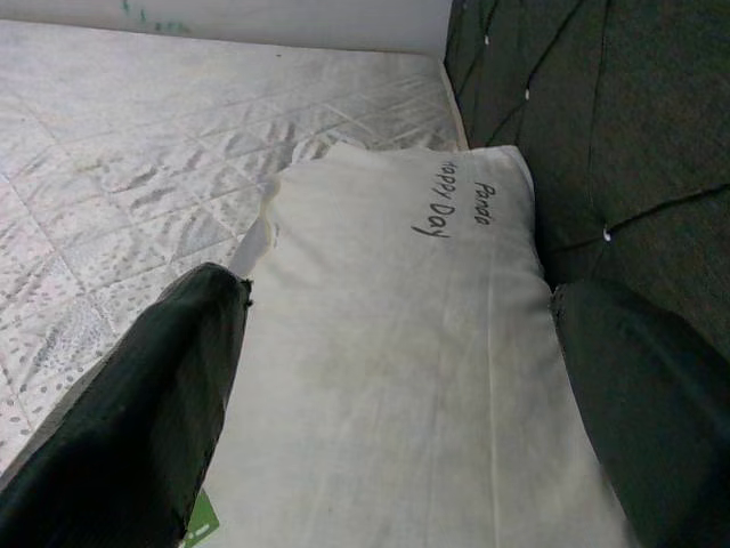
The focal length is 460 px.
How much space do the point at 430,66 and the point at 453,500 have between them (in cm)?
107.5

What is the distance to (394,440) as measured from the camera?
26.1cm

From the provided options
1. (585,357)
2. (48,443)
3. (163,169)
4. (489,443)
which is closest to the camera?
(48,443)

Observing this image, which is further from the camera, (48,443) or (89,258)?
(89,258)

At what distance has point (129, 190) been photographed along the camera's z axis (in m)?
0.703

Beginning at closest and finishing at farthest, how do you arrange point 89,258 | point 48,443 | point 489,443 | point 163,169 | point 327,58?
point 48,443, point 489,443, point 89,258, point 163,169, point 327,58

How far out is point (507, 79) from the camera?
2.135 feet

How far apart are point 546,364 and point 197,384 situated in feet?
0.965

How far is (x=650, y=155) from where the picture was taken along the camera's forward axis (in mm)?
324

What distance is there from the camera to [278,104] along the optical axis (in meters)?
0.941

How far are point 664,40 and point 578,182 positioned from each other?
0.134m

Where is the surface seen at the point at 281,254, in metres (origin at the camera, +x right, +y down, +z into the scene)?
(-0.072, -0.015, 0.391)

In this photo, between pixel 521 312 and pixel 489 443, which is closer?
pixel 489 443

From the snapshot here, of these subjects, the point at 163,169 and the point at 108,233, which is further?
the point at 163,169

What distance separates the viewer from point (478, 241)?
393 millimetres

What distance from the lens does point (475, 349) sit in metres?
0.307

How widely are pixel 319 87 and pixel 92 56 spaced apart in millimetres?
542

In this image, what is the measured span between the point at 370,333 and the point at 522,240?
197 millimetres

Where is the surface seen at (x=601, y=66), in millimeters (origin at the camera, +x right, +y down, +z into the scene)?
(201, -175, 395)

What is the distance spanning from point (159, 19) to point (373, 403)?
1297 mm

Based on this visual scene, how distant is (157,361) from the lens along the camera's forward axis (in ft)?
0.210

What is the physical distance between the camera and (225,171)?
75.7 cm

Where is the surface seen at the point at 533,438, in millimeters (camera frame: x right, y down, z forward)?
(98, 98, 272)
